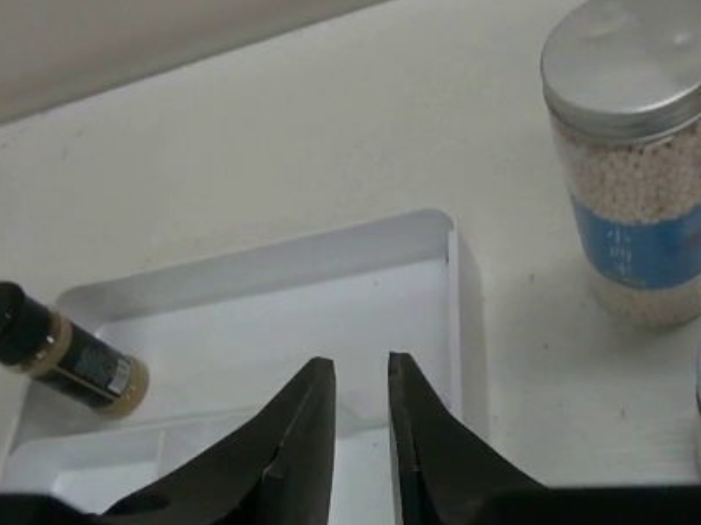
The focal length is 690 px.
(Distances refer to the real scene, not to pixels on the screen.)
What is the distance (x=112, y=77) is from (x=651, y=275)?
0.553 m

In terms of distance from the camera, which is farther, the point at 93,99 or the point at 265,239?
the point at 93,99

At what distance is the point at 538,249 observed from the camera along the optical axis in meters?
0.363

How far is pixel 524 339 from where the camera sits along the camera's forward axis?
338mm

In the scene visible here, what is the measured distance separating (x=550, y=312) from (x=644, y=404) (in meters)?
0.065

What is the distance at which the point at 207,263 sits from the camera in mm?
408

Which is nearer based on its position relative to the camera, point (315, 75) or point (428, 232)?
point (428, 232)

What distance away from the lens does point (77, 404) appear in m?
0.439

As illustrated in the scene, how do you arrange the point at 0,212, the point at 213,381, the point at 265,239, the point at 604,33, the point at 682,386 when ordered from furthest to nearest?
the point at 0,212 → the point at 265,239 → the point at 213,381 → the point at 682,386 → the point at 604,33

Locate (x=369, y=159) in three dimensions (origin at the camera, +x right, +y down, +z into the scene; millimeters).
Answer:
(13, -68, 453)

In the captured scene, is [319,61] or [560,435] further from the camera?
[319,61]

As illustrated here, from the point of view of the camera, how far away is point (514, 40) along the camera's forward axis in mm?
455

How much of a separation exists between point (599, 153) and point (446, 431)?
155mm

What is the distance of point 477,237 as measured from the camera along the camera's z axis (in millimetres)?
383

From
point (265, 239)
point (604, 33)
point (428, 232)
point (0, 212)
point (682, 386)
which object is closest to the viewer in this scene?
point (604, 33)

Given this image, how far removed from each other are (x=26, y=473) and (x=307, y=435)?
0.357 m

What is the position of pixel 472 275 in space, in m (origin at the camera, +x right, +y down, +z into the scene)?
(0.063, 0.007, 0.351)

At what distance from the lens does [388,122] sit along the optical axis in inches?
18.24

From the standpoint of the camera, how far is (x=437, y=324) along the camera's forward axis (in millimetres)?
362

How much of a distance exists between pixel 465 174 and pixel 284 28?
26.1 cm

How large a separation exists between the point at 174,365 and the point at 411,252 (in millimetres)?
163

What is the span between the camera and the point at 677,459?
0.280 m

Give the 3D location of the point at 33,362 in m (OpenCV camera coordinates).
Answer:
(-0.165, 0.052, 0.362)
